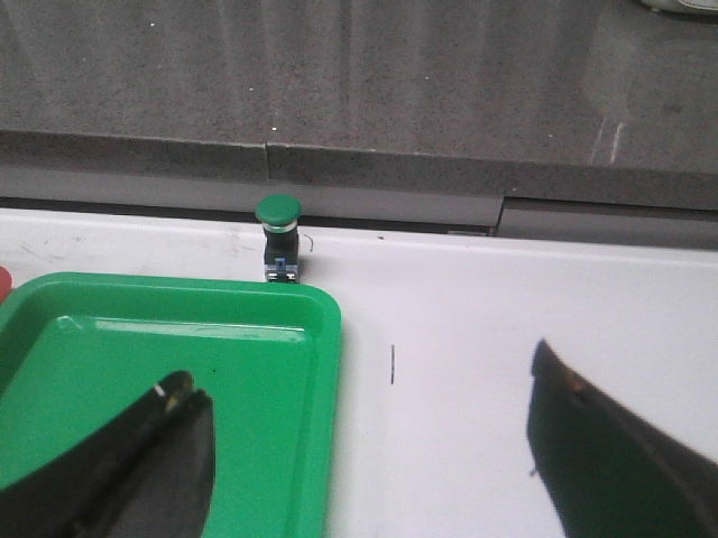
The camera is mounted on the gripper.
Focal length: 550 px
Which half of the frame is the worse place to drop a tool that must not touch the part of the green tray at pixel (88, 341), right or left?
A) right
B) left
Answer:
B)
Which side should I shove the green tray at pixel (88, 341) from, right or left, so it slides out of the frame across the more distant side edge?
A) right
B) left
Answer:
B)
